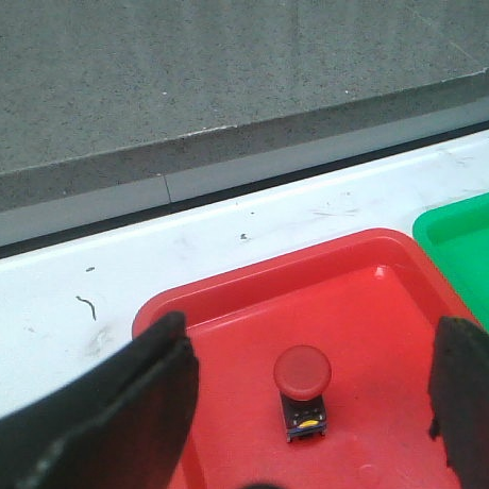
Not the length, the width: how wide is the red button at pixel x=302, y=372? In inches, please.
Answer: Around 1.5 inches across.
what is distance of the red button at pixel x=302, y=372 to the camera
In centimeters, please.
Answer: Estimated at 34.1 centimeters.
